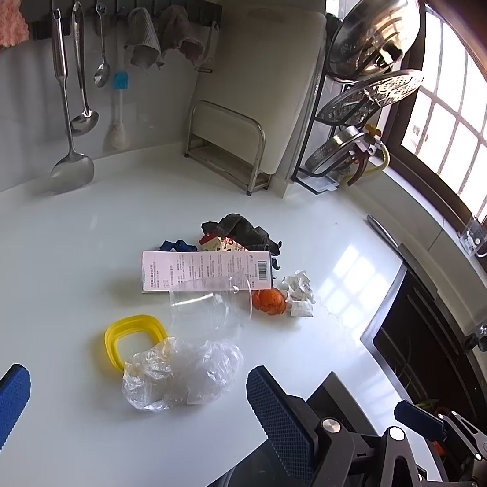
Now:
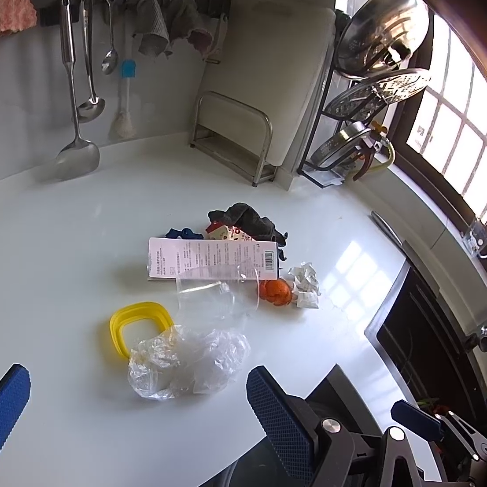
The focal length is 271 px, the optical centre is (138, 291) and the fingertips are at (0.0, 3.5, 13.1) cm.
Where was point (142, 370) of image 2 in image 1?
[137, 383]
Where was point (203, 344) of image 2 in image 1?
[196, 355]
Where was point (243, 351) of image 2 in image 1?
[236, 362]
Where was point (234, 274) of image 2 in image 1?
[227, 286]
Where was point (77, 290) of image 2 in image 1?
[72, 304]
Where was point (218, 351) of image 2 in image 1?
[210, 362]
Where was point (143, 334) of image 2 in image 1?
[137, 346]
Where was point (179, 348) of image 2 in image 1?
[173, 360]
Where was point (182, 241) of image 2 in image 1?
[176, 254]
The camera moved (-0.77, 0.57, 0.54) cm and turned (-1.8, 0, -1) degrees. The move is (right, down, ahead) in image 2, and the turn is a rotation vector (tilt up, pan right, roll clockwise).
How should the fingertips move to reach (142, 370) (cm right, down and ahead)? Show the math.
In image 1: (137, 383)
Lens distortion: small
With the camera's turn undone = (137, 383) rotated by (1.8, 0, 1) degrees = (135, 374)
Disparity in x = 135 − 142 = -7 px, too small to triangulate
Depth ≈ 27.0 cm
Right of the camera ≈ 0.4 cm
Down from the camera ≈ 8.2 cm
Offset = (right, down, depth) − fingertips = (0.4, 8.2, 27.0) − (0.0, 3.5, 13.1) = (0.4, 4.7, 13.9) cm
Between the fingers? no
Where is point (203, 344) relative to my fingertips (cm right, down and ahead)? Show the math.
In image 1: (196, 355)
Lens distortion: small
With the camera's turn undone = (196, 355) rotated by (1.8, 0, 1) degrees = (195, 347)
Disparity in x = 195 − 203 = -8 px, too small to triangulate
Depth ≈ 27.6 cm
Right of the camera ≈ 6.8 cm
Down from the camera ≈ 5.5 cm
Offset = (right, down, depth) − fingertips = (6.8, 5.5, 27.6) − (0.0, 3.5, 13.1) = (6.8, 2.0, 14.5) cm
Between the fingers? no
